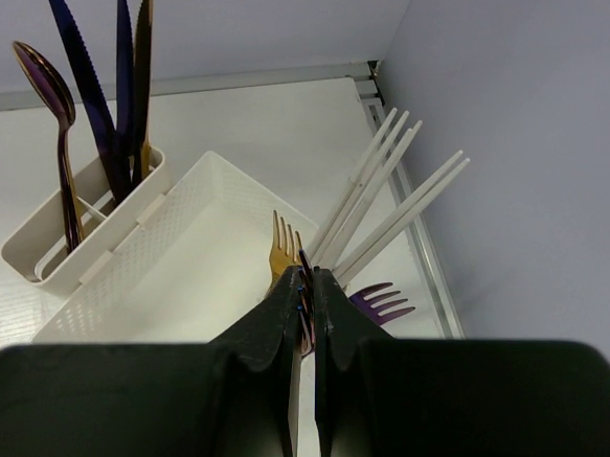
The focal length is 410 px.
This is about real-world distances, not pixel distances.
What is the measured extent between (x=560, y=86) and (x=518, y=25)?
6.9 cm

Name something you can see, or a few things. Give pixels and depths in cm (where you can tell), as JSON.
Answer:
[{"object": "thin dark purple-blue utensil", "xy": [306, 284]}, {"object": "purple spoon", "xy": [49, 86], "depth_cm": 23.4}, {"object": "purple fork", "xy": [379, 302]}, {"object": "gold fork", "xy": [281, 246]}]

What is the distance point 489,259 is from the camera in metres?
0.426

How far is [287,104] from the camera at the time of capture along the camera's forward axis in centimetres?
50.3

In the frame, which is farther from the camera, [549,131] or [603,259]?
[549,131]

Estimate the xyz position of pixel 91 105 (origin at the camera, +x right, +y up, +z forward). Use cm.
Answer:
(-14.2, 8.2, 27.1)

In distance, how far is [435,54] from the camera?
0.452 m

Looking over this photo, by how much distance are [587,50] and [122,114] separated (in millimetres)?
332

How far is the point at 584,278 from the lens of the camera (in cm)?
32.4

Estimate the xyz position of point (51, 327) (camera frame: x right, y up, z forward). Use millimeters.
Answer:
(-183, -72, 298)

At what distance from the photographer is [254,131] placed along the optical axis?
18.98 inches

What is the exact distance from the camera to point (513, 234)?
38.9cm

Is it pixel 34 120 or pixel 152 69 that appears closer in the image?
pixel 34 120

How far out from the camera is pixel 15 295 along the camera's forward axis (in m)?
0.383

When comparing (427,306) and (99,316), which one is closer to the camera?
(99,316)

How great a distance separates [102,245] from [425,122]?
378mm

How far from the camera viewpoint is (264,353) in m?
0.073

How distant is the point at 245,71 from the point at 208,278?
27.3 cm
